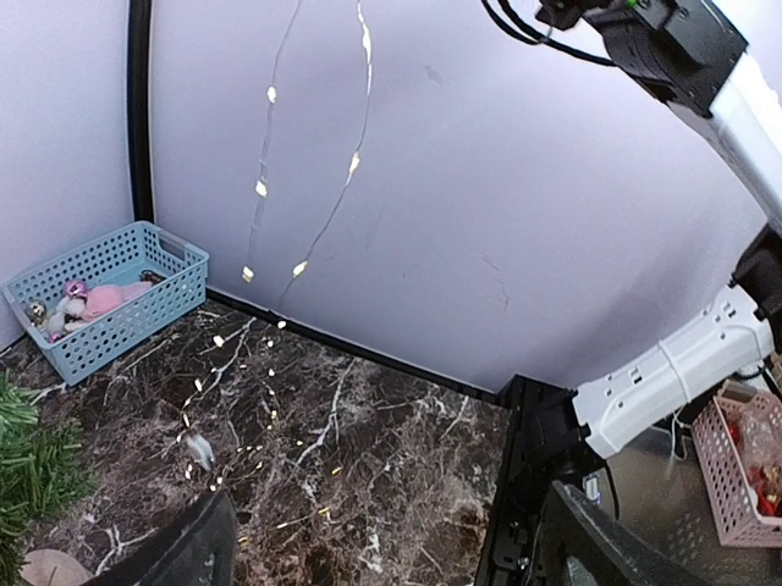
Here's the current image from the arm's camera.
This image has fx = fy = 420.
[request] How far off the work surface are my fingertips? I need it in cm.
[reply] 31.5
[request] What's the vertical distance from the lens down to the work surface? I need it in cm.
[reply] 41.0
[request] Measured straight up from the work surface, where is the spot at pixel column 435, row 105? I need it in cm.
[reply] 35.0
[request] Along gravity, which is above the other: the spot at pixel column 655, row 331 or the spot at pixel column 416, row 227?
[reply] spot at pixel column 416, row 227
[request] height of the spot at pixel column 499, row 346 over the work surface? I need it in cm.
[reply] 4.0
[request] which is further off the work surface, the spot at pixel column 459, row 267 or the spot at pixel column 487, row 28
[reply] spot at pixel column 487, row 28
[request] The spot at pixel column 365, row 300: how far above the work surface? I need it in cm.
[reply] 4.1
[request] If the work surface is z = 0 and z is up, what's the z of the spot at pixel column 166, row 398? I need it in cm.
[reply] 0.0
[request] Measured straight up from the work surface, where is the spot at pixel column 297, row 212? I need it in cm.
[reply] 15.5
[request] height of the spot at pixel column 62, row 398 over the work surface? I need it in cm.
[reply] 0.0
